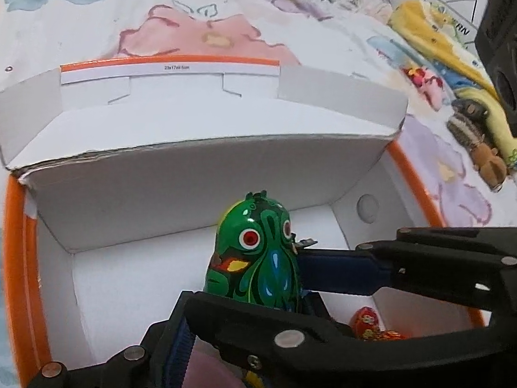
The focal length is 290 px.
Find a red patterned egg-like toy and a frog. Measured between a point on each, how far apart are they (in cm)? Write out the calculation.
Red patterned egg-like toy: at (365, 322), depth ~ 19.1 cm
Frog: at (255, 255), depth ~ 9.3 cm
Offset across the image ~ 10.7 cm
Depth offset = 19.1 - 9.3 = 9.8 cm
Distance = sqrt(offset across the image**2 + depth offset**2) = sqrt(10.7**2 + 9.8**2) = 14.5 cm
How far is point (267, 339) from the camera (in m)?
0.07
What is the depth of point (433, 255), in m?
0.09
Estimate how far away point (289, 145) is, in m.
0.14
